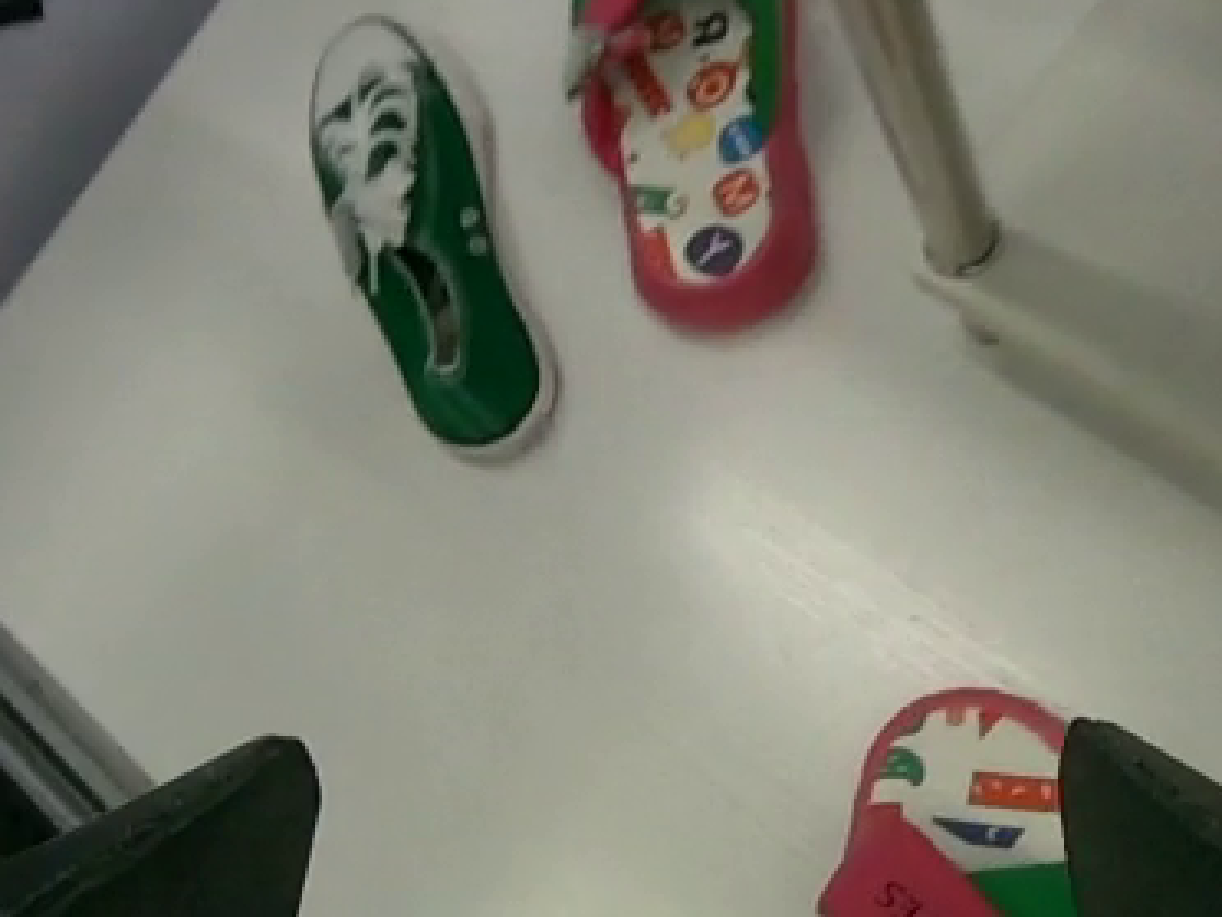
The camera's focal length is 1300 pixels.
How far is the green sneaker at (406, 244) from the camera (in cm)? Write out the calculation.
Real size ≈ 6.9 cm
Endpoints: (346, 261), (492, 222)
Size in the image = √((492 - 346)² + (261 - 222)²) = 151 px
Depth = focal length · real size / size in the image = 1300 · 6.9 / 151 = 59.4 cm
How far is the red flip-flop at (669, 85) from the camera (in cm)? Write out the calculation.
Real size ≈ 10.0 cm
Endpoints: (573, 93), (793, 76)
Size in the image = √((793 - 573)² + (93 - 76)²) = 221 px
Depth = focal length · real size / size in the image = 1300 · 10.0 / 221 = 58.8 cm
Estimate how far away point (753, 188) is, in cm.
55.7
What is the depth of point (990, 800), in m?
0.465
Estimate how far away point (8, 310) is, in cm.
75.7
